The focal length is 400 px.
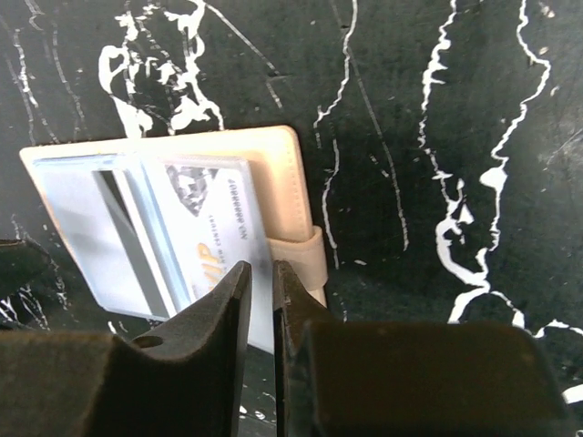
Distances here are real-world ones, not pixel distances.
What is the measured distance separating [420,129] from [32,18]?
165mm

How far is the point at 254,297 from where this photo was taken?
173mm

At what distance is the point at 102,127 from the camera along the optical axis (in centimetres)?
17.8

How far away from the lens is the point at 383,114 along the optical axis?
4.97 inches

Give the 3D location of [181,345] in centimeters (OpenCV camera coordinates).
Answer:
(-2.0, 2.3, 6.9)

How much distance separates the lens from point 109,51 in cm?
15.6

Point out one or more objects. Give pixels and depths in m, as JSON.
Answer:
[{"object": "VIP card", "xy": [212, 238], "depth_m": 0.167}, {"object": "worktop", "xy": [485, 109], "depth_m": 0.114}, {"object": "card holder", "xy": [281, 173], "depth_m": 0.143}]

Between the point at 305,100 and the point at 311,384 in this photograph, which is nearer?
the point at 311,384

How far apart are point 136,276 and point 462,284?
15.5 centimetres

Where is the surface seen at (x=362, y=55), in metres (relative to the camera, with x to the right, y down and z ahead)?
(0.021, -0.050, 0.120)

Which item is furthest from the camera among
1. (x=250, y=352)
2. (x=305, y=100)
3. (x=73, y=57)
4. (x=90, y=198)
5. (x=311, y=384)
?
(x=250, y=352)

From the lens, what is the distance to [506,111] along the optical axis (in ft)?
0.37

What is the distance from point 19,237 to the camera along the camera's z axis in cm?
25.6

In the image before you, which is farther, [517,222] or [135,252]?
[135,252]

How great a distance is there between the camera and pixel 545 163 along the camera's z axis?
0.377 feet

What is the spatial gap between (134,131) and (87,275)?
3.91 inches

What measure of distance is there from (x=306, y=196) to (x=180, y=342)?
0.285 feet

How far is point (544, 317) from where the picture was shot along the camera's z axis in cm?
13.7
